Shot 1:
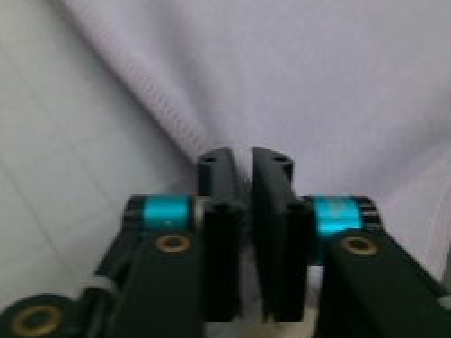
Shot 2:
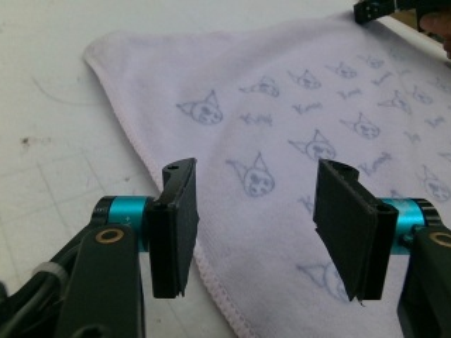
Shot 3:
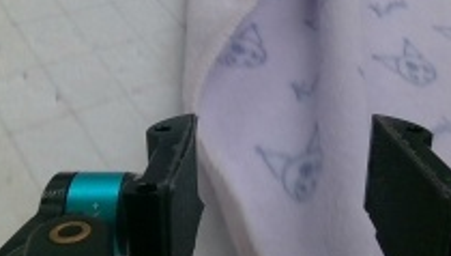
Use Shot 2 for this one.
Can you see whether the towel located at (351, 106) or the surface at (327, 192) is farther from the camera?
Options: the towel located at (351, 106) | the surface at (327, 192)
the towel located at (351, 106)
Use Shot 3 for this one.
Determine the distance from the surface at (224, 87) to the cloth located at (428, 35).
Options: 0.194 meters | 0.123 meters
0.123 meters
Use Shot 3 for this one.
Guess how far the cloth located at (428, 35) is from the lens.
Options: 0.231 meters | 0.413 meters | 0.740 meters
0.231 meters
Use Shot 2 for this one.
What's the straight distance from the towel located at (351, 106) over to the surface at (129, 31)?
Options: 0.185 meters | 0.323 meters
0.185 meters
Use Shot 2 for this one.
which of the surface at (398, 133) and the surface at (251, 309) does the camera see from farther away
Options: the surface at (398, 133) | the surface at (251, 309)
the surface at (398, 133)
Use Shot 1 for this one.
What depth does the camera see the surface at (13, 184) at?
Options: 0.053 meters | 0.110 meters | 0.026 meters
0.110 meters
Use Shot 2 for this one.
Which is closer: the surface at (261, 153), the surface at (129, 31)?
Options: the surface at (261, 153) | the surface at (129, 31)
the surface at (261, 153)
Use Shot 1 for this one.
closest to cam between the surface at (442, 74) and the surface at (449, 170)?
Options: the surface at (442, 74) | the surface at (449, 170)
the surface at (449, 170)
